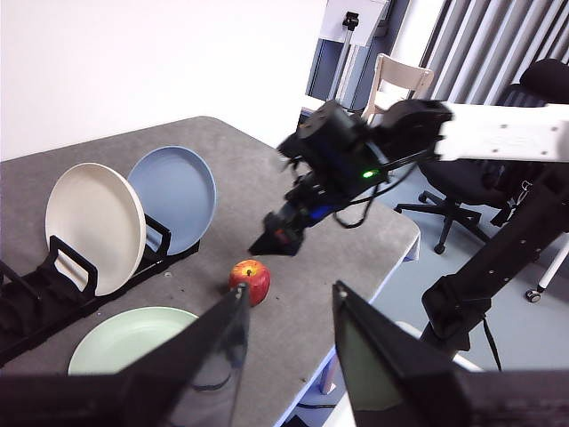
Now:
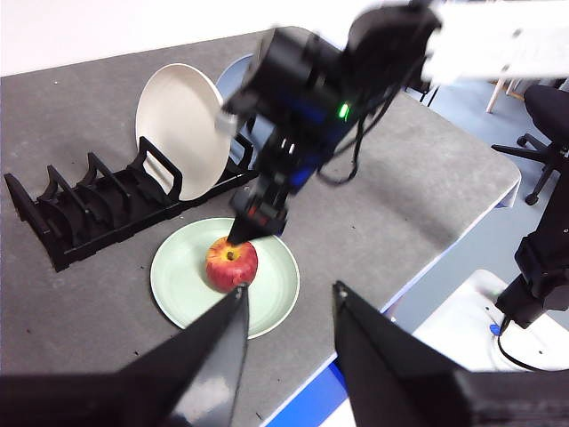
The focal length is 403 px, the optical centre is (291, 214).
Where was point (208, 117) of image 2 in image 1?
[122, 210]
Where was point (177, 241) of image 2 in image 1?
[96, 338]
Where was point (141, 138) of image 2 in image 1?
[52, 237]
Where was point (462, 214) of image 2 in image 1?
[375, 272]
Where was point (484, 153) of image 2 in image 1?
[385, 214]
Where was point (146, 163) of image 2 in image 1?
[57, 262]
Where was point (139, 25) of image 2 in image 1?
[45, 126]
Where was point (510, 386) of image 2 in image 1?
on the gripper
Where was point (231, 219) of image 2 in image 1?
[153, 308]
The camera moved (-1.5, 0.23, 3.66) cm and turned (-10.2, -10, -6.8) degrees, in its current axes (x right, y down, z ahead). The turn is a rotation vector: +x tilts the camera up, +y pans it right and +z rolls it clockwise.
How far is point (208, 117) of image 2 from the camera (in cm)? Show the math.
Match in image 1: (122, 210)
Lens distortion: small
Corrected for the turn = (122, 210) rotated by (10.2, 10, 6.8) degrees = (203, 124)
Parallax in y = 124 - 117 = 7 px, too small to triangulate
Estimated depth ≈ 58.5 cm
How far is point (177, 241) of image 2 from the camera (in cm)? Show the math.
Match in image 1: (96, 338)
Lens distortion: small
Corrected for the turn = (96, 338) rotated by (10.2, 10, 6.8) degrees = (174, 240)
Parallax in x = 174 - 177 = -3 px, too small to triangulate
Estimated depth ≈ 57.6 cm
